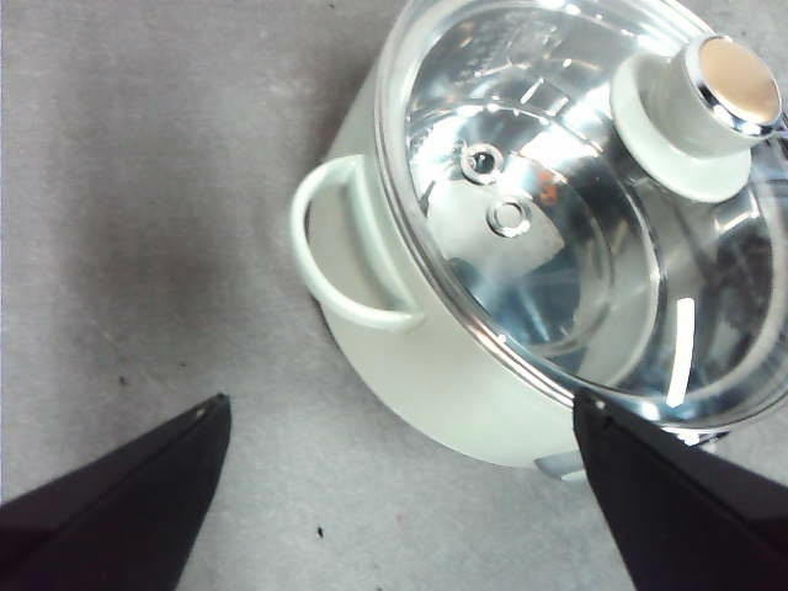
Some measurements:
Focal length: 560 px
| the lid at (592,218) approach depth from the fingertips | 0.252 meters |
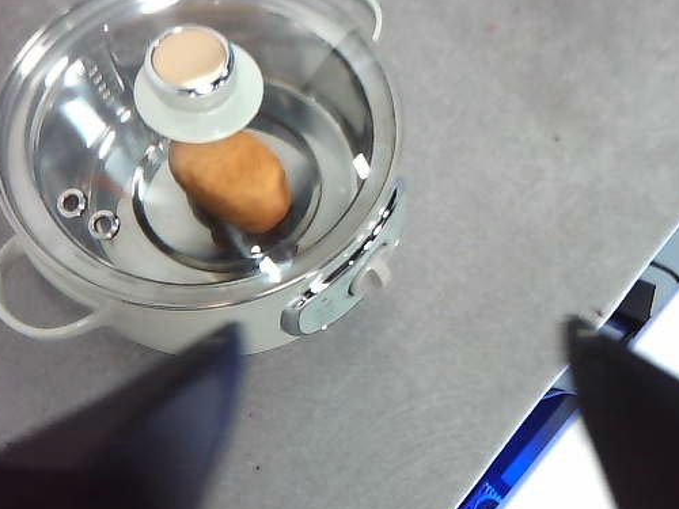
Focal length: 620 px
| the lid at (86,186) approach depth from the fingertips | 0.274 meters |
